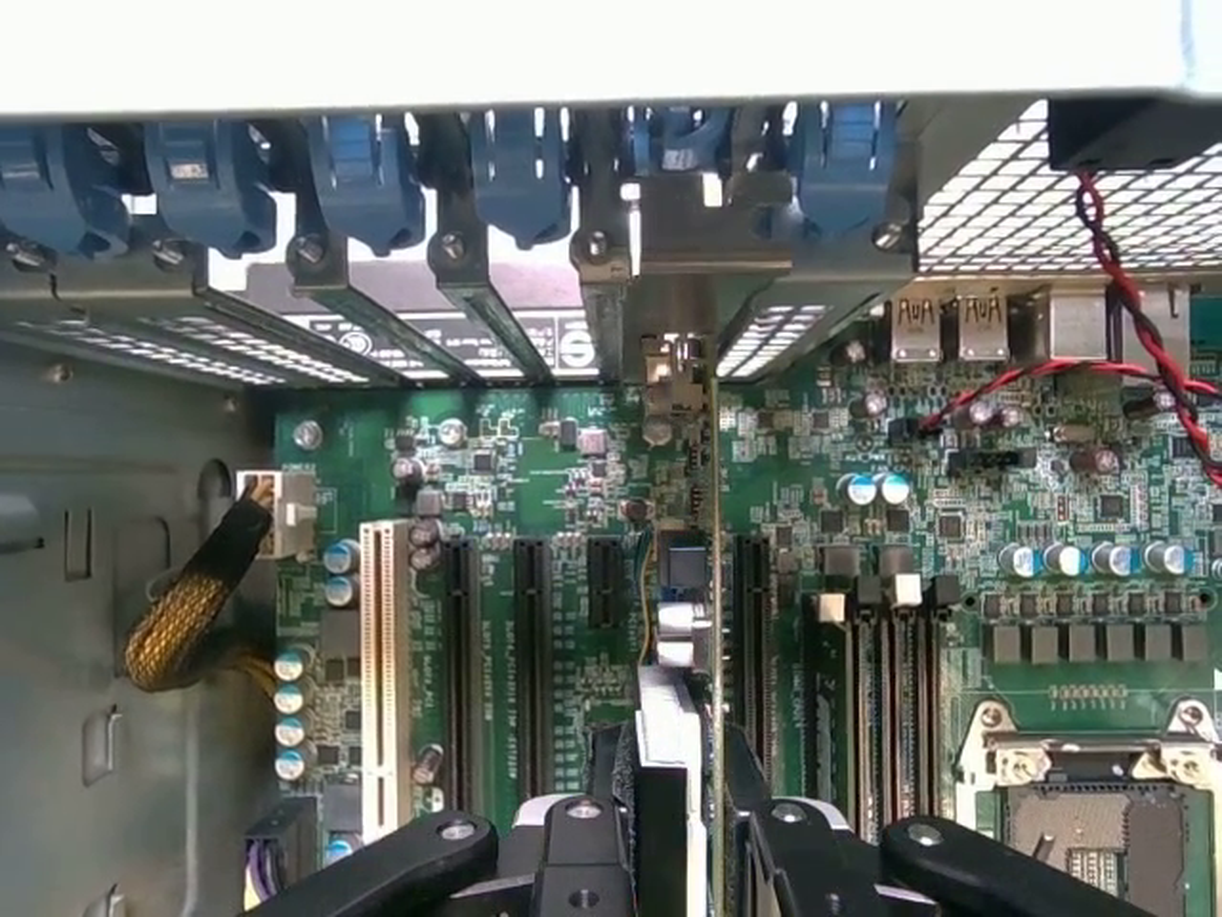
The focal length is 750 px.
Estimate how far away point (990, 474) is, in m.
0.21
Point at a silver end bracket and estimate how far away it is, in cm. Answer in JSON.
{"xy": [692, 234], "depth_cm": 10.5}
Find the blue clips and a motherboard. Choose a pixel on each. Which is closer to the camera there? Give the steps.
Blue clips: at (516, 174), depth ≈ 9.3 cm
Motherboard: at (917, 478), depth ≈ 21.4 cm
Compare the depths: 9.3 < 21.4
Closer to the camera: blue clips
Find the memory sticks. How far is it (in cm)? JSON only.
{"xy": [898, 671], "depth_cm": 20.9}
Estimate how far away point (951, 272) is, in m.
0.18
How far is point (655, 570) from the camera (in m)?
0.21
